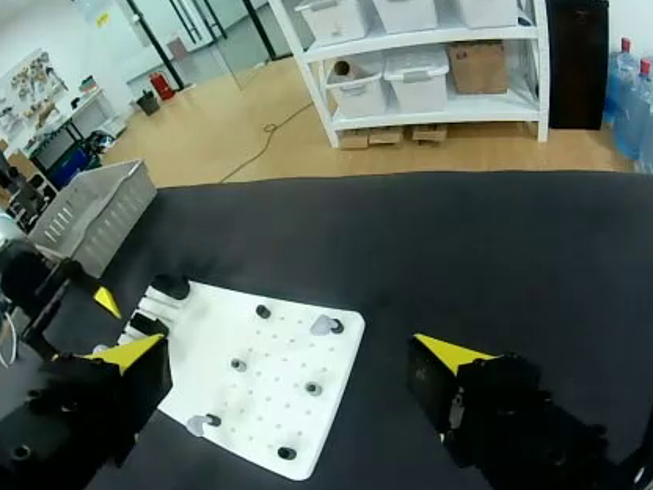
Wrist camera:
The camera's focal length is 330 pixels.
- Tell me the distance from the viewpoint to pixel (336, 269). Give it in centimeters. Just the number.
= 34.0
- Tell me the distance from the viewpoint to the board near (292, 432). Give it in centimeters. Just the number.
= 24.3
- Tell me the distance from the viewpoint to pixel (181, 142). Give it in centimeters. Just the number.
= 262.6
- Tell me the distance from the viewpoint to pixel (206, 107). Give it in centimeters. Just the number.
= 297.8
- Tell me the distance from the viewpoint to pixel (303, 288). Give it in centimeters. Just the number.
= 33.8
- Tell me the distance from the viewpoint to pixel (24, 280). Give it in centimeters. Just the number.
= 26.9
- So how far is pixel (206, 107) from the board near (292, 432)? Give it in centimeters. Just the number.
= 334.6
